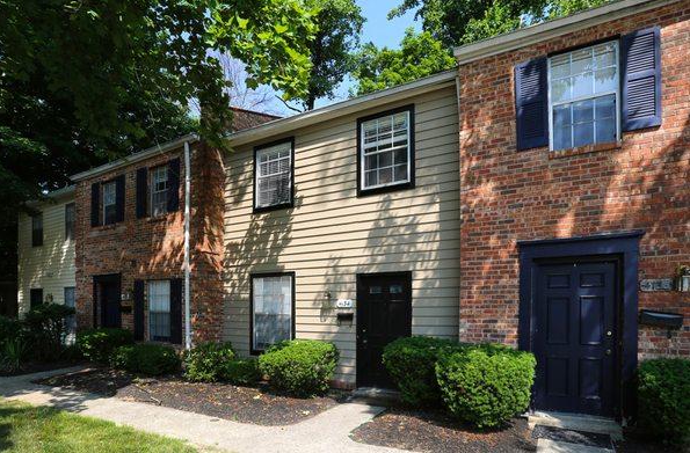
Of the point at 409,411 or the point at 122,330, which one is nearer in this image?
the point at 409,411

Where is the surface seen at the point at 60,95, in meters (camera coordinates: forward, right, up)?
(7.95, -4.53, 2.09)

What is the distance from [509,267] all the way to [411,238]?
6.45 ft

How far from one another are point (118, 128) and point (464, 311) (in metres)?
6.12

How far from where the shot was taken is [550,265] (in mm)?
7077

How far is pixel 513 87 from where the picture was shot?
294 inches

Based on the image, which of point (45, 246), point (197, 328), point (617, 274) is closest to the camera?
point (617, 274)

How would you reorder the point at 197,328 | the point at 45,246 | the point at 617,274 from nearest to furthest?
1. the point at 617,274
2. the point at 197,328
3. the point at 45,246

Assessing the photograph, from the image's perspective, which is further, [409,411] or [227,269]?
[227,269]

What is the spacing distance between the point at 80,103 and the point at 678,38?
816 centimetres

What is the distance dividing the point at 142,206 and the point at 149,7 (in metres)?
7.24

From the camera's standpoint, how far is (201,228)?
38.8 ft

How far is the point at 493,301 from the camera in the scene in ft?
24.2

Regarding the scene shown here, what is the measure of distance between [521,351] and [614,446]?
1497mm

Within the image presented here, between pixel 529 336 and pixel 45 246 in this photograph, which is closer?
pixel 529 336

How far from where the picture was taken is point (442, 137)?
8.54 metres

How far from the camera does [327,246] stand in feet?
32.9

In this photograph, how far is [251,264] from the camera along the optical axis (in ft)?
37.5

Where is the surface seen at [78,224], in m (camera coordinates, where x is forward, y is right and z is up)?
(16.10, -8.61, 0.07)

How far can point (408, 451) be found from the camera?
612 cm

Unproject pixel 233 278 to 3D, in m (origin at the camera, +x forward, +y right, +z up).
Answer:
(11.82, -2.64, -1.24)

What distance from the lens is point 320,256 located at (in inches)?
399

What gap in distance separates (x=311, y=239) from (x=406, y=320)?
2770mm
